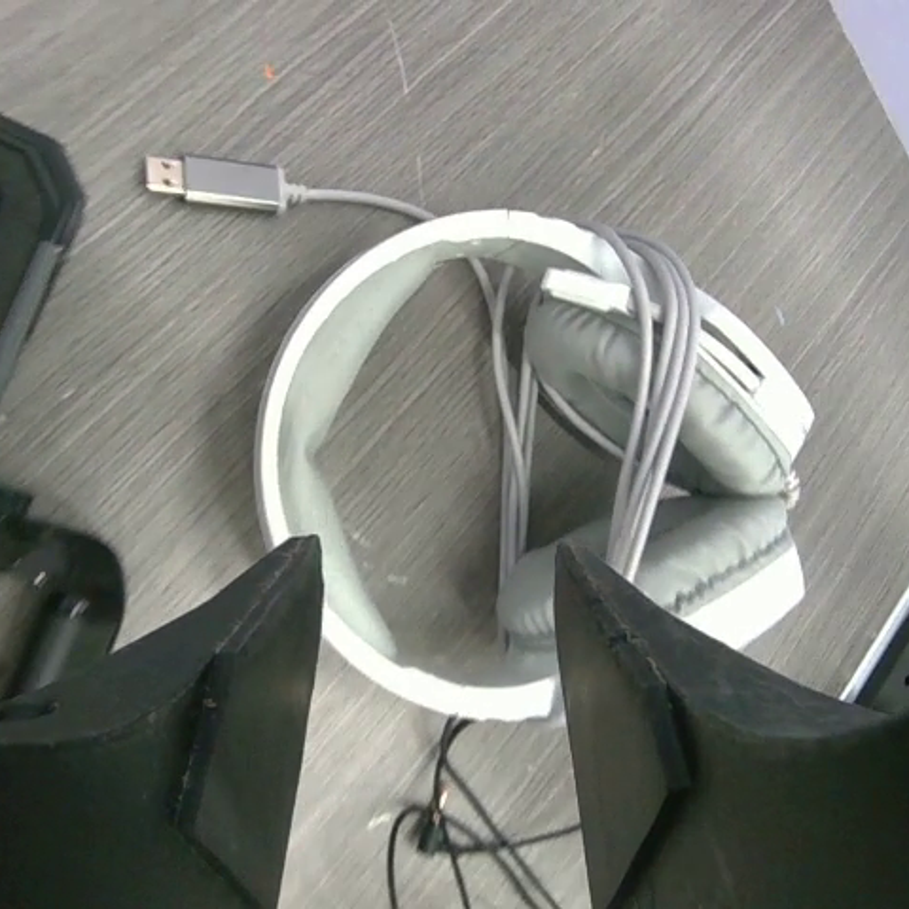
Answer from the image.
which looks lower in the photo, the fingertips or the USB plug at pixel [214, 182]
The fingertips are lower in the photo.
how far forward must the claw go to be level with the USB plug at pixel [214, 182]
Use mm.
It's 174 mm.
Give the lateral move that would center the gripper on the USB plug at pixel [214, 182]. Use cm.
From here, 7.9 cm to the left.
